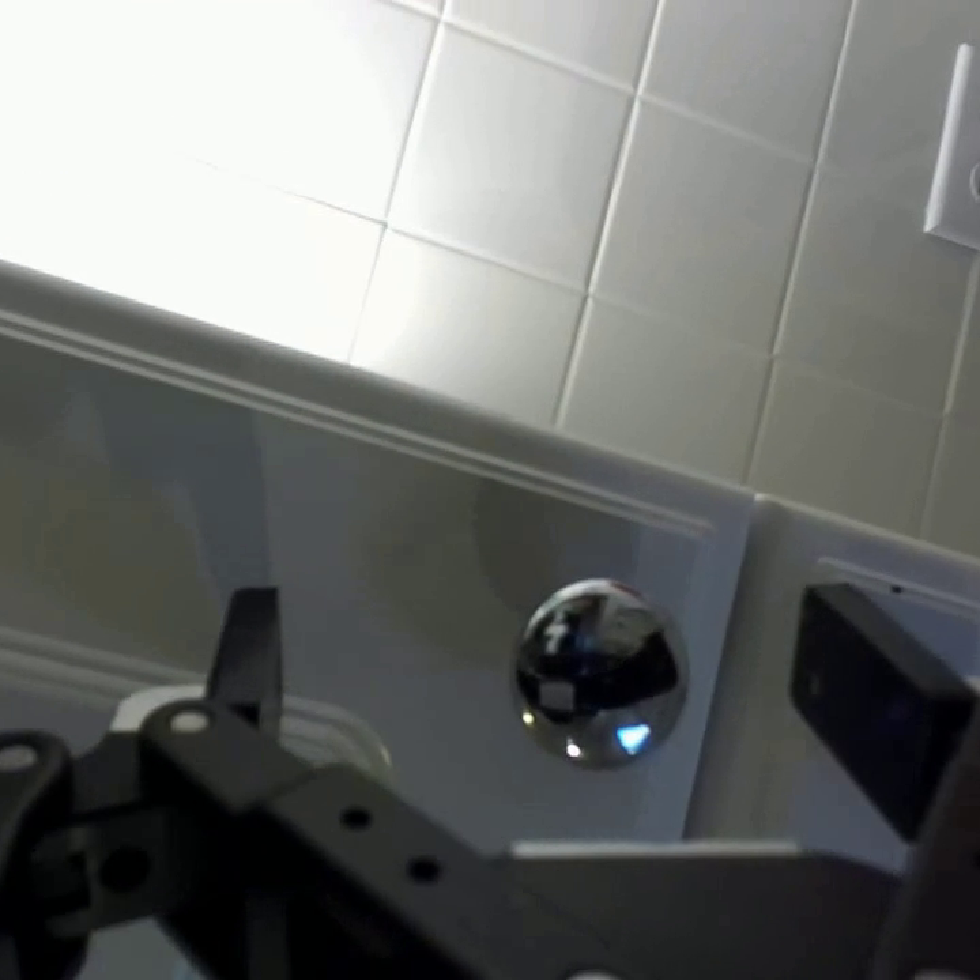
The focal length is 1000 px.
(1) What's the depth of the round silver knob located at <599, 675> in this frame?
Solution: about 0.167 metres
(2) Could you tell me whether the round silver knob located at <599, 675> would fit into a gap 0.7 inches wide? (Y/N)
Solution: N
